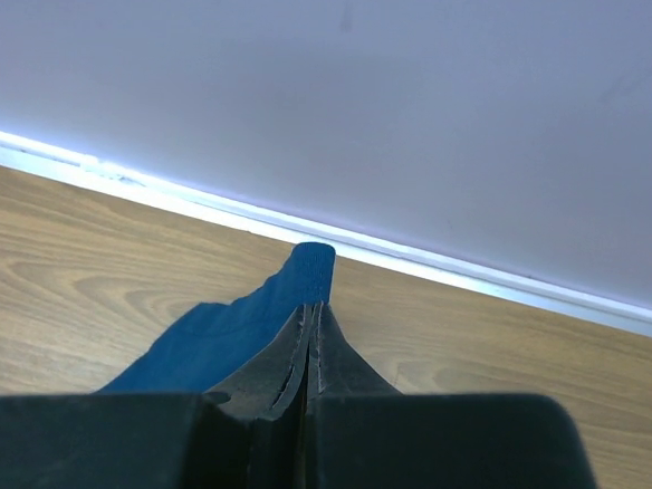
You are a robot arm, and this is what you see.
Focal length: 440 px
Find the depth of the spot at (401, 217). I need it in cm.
25.8

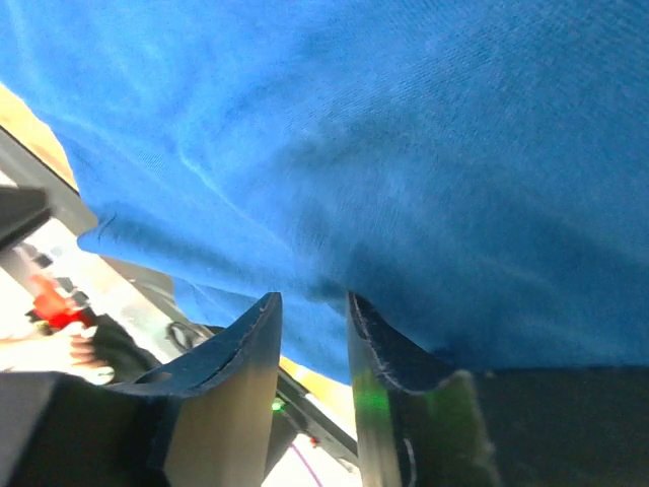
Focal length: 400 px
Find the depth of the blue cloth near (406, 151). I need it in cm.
9.1

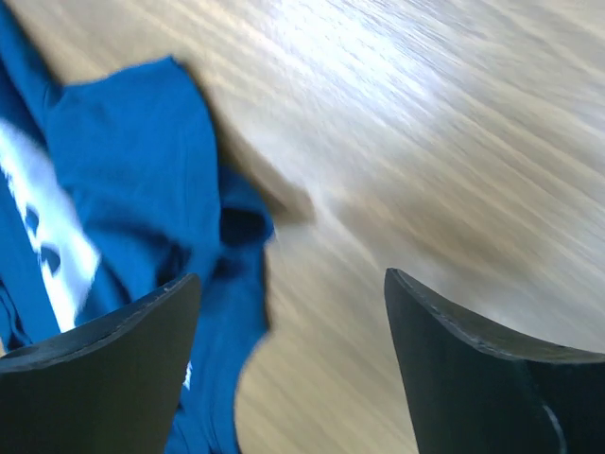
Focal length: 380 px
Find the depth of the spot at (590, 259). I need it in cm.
14.8

